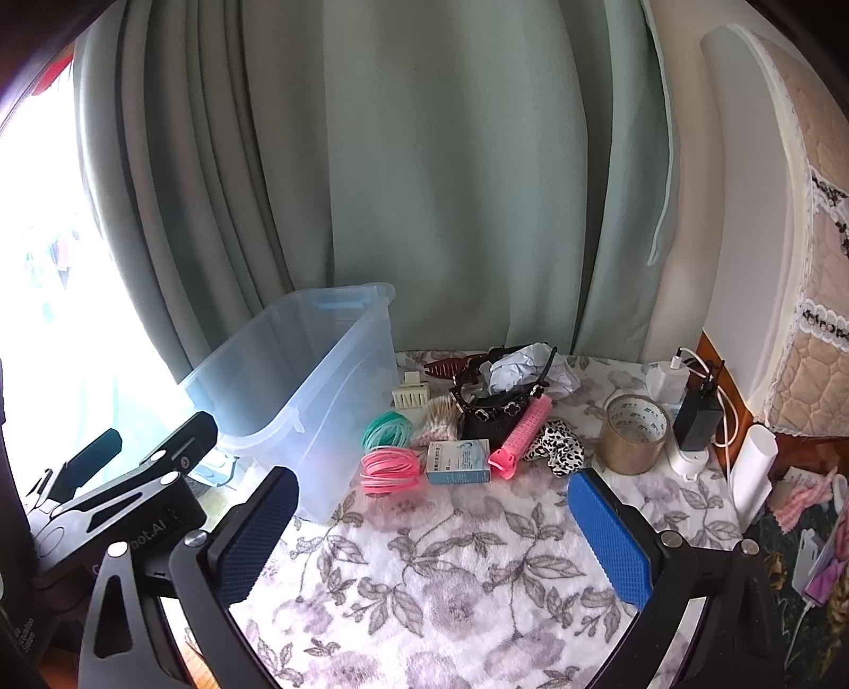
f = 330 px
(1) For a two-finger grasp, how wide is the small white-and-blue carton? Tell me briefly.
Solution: I'd estimate 2.6 in.
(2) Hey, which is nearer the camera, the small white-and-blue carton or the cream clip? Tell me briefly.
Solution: The small white-and-blue carton is in front.
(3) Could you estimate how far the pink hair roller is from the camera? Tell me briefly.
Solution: That's 13.0 in.
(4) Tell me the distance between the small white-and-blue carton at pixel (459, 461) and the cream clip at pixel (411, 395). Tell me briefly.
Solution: Roughly 5.0 in.
